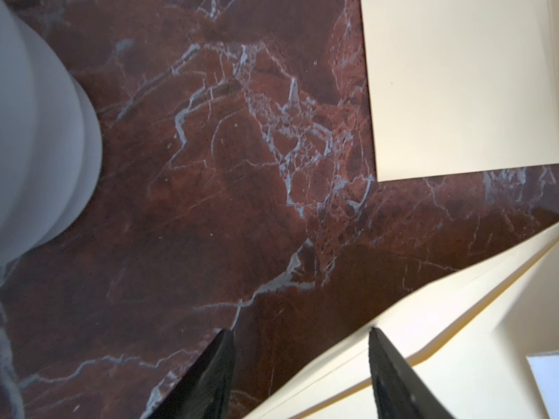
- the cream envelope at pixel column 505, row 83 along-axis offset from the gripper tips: 8.1 cm
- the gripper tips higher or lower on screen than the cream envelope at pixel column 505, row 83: lower
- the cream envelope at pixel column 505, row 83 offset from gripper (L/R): 11.1 cm right
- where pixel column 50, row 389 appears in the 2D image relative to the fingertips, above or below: below
